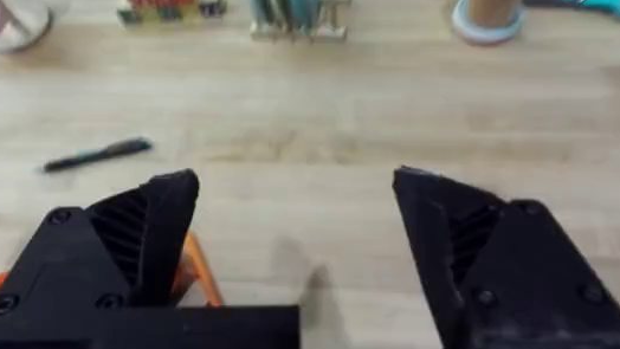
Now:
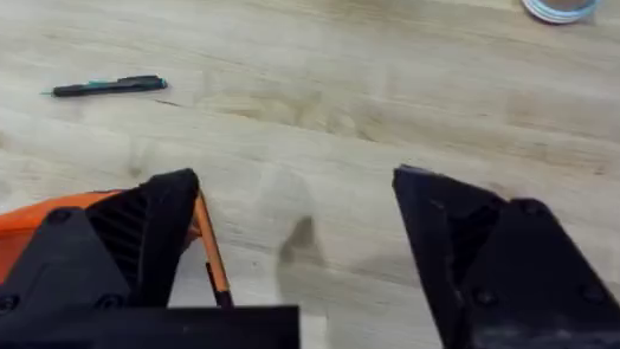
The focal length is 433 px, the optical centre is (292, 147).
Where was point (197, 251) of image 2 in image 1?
[197, 292]
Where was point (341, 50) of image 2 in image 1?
[308, 92]
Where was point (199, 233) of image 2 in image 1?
[198, 275]
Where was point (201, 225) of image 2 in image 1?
[199, 267]
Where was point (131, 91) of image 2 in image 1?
[119, 156]
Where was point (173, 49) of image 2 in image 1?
[155, 114]
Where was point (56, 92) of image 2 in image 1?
[47, 167]
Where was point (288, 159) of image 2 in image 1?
[272, 193]
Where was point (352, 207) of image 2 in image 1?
[340, 229]
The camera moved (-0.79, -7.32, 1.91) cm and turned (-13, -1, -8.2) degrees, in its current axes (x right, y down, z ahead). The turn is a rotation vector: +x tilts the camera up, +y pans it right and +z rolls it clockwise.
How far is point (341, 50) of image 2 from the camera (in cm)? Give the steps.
In image 1: (308, 92)
Lens distortion: small
Without the rotation = (308, 92) rotated by (13, 1, 8.2) degrees = (332, -9)
Shift in y = -9 - 50 = -59 px
Pixels from centre = -9 - 147 = -156 px
Depth = (focal length * move down - pixels from centre * move ahead) / shift = (433 * (-7.32) - (-156) * 1.91) / (-59) = (-3169.56 - (-297.96)) / (-59) = -2871.6 / (-59) = 48.7 cm
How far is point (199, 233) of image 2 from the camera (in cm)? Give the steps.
In image 1: (198, 275)
Lens distortion: small
Without the rotation = (198, 275) rotated by (13, 1, 8.2) degrees = (199, 160)
Shift in y = 160 - 233 = -73 px
Pixels from centre = 160 - 147 = 13 px
Depth = (focal length * move down - pixels from centre * move ahead) / shift = (433 * (-7.32) - 13 * 1.91) / (-73) = (-3169.56 - 24.83) / (-73) = -3194.39 / (-73) = 43.8 cm
